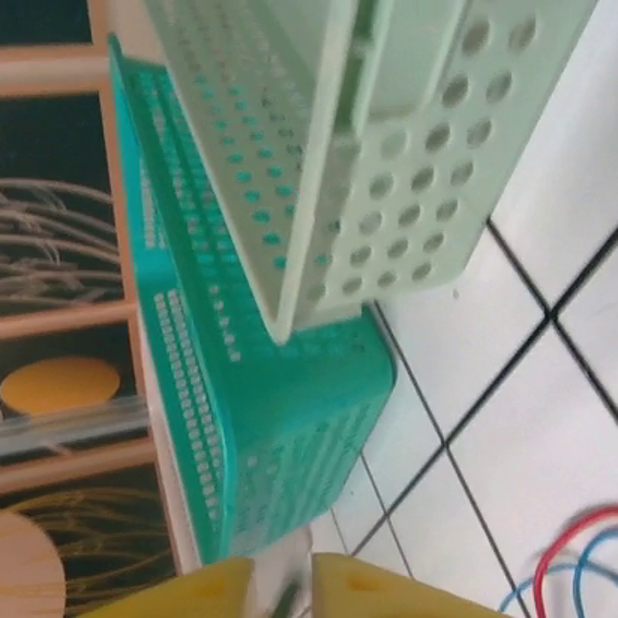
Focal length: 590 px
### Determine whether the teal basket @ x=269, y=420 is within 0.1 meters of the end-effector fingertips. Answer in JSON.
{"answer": false}

